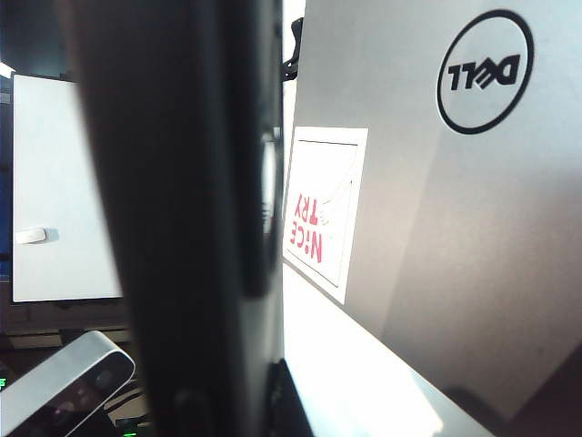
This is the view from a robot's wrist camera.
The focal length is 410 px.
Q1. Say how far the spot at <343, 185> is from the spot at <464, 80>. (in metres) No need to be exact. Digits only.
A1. 0.09

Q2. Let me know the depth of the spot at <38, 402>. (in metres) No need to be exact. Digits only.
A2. 0.17

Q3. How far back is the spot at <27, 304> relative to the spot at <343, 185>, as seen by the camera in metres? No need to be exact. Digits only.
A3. 2.31

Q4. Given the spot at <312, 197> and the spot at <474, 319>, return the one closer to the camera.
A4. spot at <474, 319>

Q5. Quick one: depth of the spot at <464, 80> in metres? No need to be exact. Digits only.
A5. 0.15

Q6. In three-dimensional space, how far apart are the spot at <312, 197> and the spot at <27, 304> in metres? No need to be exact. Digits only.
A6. 2.86

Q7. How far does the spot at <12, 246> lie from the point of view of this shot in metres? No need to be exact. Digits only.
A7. 2.33

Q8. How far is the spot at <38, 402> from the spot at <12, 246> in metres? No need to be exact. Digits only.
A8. 2.63

